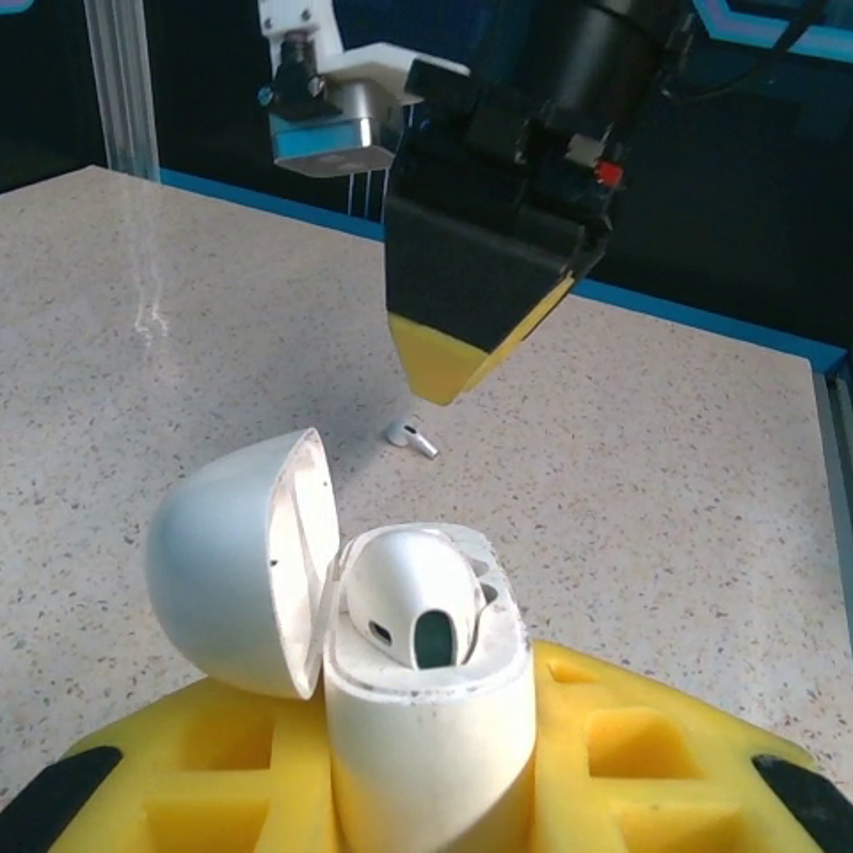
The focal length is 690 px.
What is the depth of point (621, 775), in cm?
6.9
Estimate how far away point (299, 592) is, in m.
0.07
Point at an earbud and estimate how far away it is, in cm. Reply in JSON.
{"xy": [414, 599], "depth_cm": 6.2}
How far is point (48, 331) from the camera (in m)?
0.45
